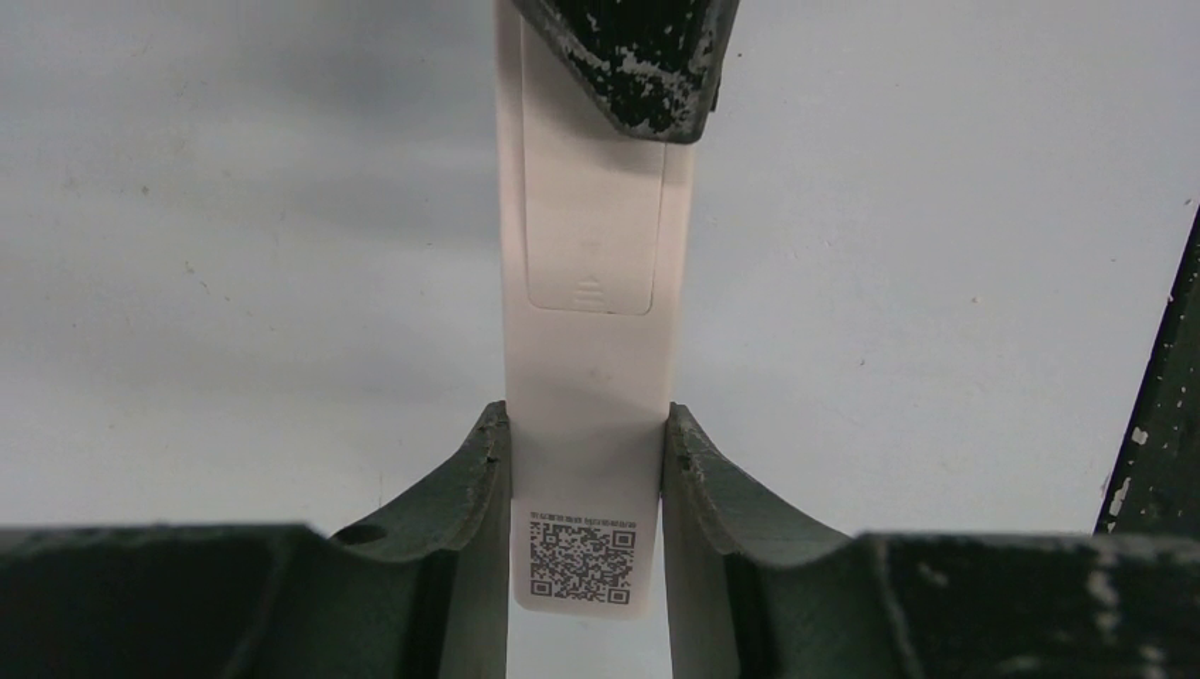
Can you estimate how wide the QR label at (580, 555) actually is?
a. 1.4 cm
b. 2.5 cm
b. 2.5 cm
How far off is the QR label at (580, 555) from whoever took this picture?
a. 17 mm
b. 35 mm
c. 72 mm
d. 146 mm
d. 146 mm
